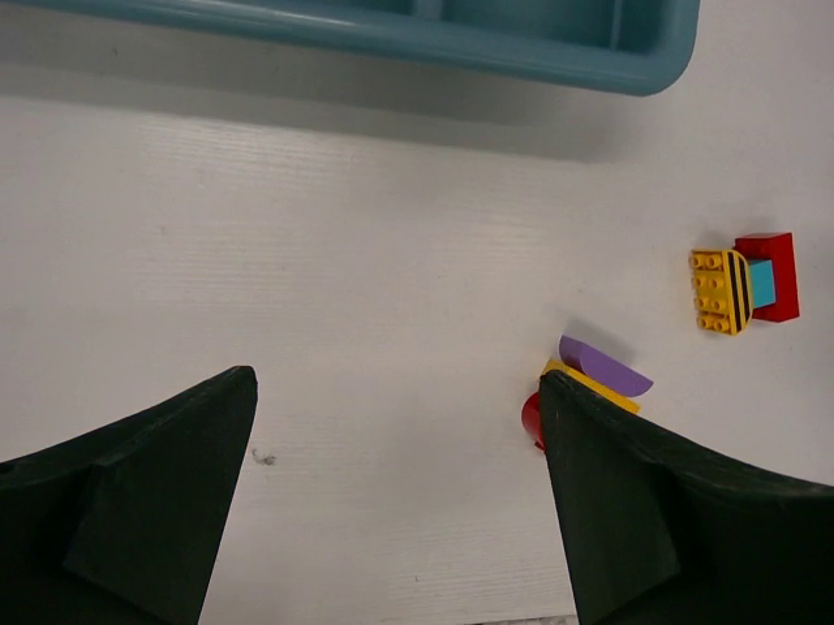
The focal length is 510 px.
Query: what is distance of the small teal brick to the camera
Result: 356 millimetres
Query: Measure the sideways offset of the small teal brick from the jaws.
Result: 251 millimetres right
